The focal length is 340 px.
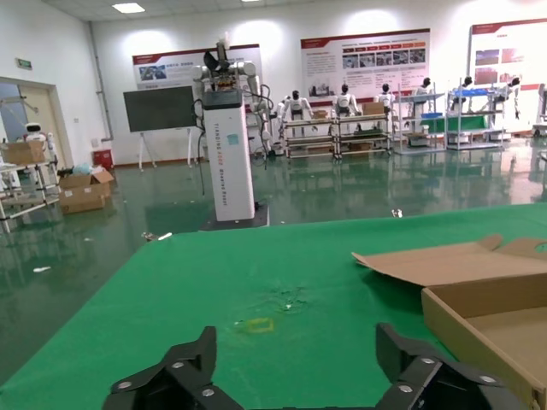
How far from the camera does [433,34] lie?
6249 mm

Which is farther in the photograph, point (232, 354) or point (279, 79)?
point (279, 79)

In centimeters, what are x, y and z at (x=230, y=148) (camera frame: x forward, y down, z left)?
(280.4, -46.0, 34.1)

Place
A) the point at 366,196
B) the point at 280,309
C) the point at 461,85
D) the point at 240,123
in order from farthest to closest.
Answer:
the point at 461,85, the point at 366,196, the point at 240,123, the point at 280,309

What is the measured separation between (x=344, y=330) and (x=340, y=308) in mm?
53

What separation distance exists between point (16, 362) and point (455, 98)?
6.493 metres

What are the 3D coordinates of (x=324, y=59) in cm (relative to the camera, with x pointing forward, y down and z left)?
(644.5, -278.0, -102.6)

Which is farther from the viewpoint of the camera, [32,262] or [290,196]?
[290,196]

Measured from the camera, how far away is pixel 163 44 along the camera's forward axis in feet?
21.125

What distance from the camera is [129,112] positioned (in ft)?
20.973

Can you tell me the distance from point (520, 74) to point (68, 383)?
315.96 inches

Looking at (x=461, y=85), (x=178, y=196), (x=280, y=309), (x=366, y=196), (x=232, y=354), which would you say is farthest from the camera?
(x=461, y=85)

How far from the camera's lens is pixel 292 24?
6311 millimetres

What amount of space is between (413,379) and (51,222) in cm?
452.9

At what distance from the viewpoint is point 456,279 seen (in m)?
0.540

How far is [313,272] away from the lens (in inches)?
26.14

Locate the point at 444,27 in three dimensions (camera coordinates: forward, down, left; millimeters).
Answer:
(6215, -3293, -3239)

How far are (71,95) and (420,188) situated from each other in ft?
20.037

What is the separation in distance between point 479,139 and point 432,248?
624.0cm

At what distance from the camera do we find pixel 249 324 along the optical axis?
51.8 cm

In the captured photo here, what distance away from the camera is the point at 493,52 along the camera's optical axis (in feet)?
20.210

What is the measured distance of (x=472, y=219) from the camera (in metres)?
0.863

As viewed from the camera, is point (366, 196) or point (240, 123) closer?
point (240, 123)
